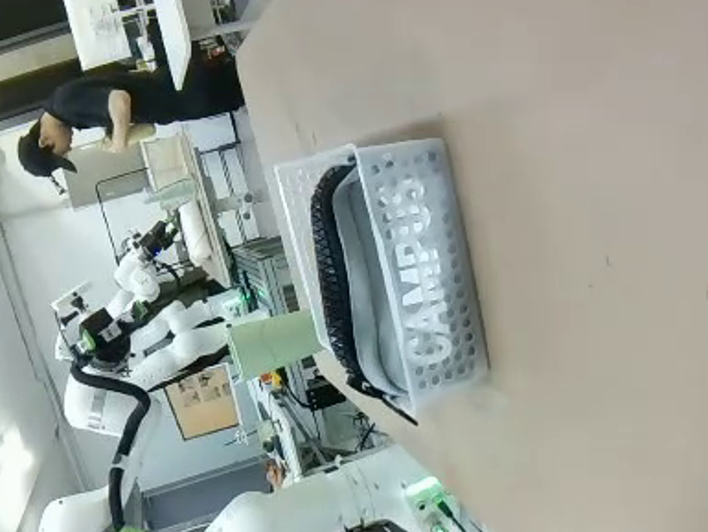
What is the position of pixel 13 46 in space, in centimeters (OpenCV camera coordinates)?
(-294.1, -202.1, 516.0)

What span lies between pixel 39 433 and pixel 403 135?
4.811 meters

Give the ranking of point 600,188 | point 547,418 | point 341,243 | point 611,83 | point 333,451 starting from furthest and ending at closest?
point 333,451
point 341,243
point 547,418
point 600,188
point 611,83

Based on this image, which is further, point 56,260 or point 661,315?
point 56,260

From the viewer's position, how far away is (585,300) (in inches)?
14.83

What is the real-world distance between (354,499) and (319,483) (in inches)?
2.44

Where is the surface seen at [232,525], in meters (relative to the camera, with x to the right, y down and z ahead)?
(-0.183, 0.394, 0.950)

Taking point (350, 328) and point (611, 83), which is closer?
point (611, 83)

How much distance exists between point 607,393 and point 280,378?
7.396ft

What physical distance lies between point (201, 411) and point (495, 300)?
274.0 cm

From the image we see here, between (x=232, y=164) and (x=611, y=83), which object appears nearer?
(x=611, y=83)

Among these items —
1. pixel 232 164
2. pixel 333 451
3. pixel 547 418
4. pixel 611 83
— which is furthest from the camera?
pixel 232 164

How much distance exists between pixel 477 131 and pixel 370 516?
2.511 feet

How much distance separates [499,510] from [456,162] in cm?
31.5

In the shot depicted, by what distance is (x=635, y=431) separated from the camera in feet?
1.161

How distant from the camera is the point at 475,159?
1.511 ft

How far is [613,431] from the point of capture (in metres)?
0.376

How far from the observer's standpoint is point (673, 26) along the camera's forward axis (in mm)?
253

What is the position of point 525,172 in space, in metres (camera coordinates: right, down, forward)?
(0.106, -0.059, 0.403)

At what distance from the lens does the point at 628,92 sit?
0.968 ft

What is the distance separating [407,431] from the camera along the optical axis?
782 millimetres

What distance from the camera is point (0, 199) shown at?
501.3 centimetres

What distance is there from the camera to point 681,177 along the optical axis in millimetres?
277
